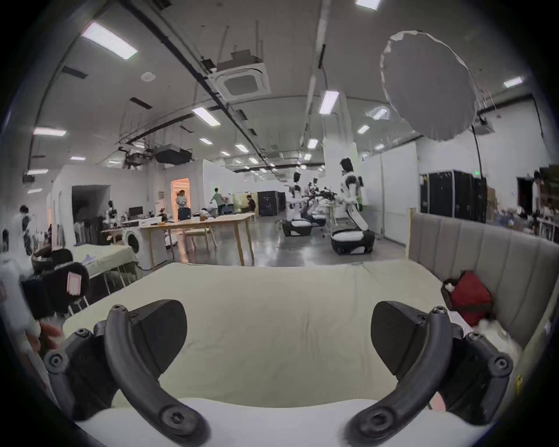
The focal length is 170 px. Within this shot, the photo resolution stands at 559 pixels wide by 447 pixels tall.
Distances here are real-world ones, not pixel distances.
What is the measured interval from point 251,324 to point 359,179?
2440 millimetres

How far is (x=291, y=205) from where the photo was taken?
401.9cm

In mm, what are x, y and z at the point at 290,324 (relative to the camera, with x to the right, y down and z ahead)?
(43, 389, 565)

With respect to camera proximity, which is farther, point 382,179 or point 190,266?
point 382,179

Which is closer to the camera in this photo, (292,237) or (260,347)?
(260,347)

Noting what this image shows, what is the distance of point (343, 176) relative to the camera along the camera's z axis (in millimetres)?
2411

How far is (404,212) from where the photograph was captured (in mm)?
2328

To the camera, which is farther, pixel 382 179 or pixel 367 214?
pixel 367 214

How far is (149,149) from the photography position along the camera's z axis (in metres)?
5.171

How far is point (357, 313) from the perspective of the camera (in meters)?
0.565

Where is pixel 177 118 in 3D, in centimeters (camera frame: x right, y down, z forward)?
(-300.7, -310.4, 362.7)

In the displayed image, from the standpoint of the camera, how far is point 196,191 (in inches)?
263.48

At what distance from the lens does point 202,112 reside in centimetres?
333.8

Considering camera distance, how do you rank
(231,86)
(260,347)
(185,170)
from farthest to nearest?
1. (185,170)
2. (231,86)
3. (260,347)

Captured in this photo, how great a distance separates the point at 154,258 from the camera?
7.388 ft

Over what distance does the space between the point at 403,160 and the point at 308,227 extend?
2.525 m

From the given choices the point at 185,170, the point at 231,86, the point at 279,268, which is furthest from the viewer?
the point at 185,170

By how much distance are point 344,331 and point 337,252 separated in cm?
222.1

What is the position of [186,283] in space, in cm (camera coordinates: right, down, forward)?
(-61.1, 38.7, 92.8)

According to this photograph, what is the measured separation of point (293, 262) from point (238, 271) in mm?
1435

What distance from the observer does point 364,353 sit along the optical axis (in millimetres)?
361

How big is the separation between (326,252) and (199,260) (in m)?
2.236

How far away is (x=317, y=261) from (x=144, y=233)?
9.121 feet
